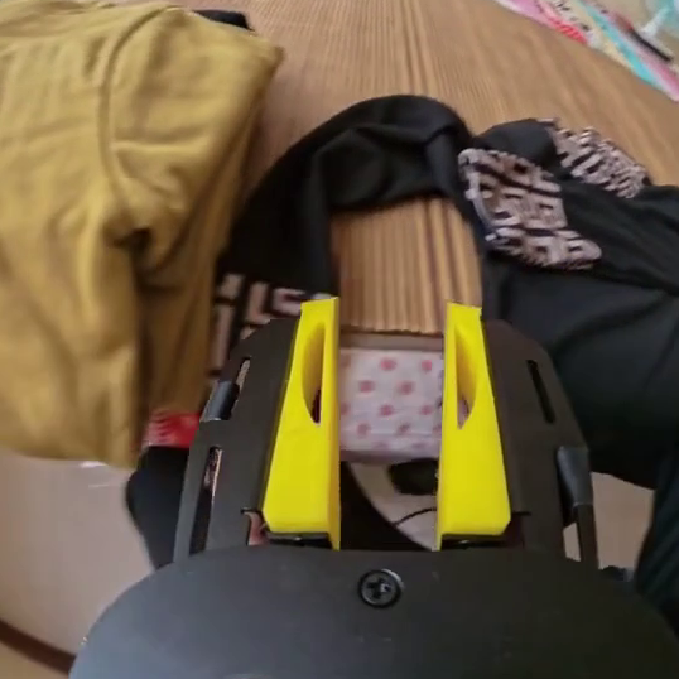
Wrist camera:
From the camera, how far is the spot at pixel <388, 188>, in m? Answer in JSON. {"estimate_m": 0.29}
From the camera, how far is the spot at pixel <120, 462>, in m? Answer in JSON. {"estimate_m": 0.17}
From the camera, how far is the spot at pixel <490, 82>, in m? Answer in JSON. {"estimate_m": 0.41}
From the camera, how far is the spot at pixel <148, 189>, in m? Answer in JSON. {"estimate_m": 0.17}
From the camera, how far is the spot at pixel <607, 309>, in m? Answer in JSON. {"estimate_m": 0.29}
From the camera, how far is the spot at pixel <303, 275>, in m? Answer in JSON. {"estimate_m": 0.25}
